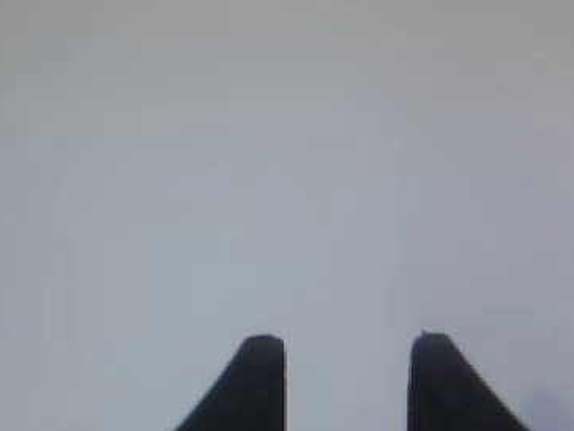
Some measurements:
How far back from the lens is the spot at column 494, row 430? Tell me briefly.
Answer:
Estimated at 8.8 cm.
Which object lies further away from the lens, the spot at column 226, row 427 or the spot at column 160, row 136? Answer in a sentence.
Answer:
The more distant is the spot at column 160, row 136.
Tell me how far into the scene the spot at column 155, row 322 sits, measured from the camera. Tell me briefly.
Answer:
37.8 cm or so.
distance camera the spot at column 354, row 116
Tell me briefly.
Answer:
43.8 cm or so.
